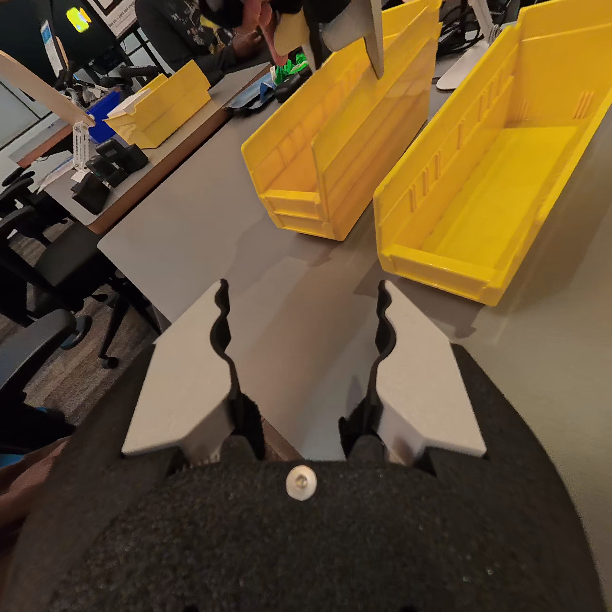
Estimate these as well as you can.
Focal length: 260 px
Query: Can you tell if the small yellow bin at (165, 102) is closer to the camera than the grey table at (205, 238)? Write 1 for yes and 0 for no.
Result: 0
Query: For this image, determine the depth of the single yellow bin at (496, 185). In inches, please. Number only.
Result: 11.1
Query: Measure the straight-line distance from pixel (610, 185) to the single yellow bin at (496, 185). In inches, please. Number only.
Result: 3.4
Query: Compute the depth of pixel (219, 61) in camera coordinates. In inches, please. Number only.
Result: 46.5
Query: Which one is closer up, pixel (204, 539) or pixel (335, 216)?
Result: pixel (204, 539)
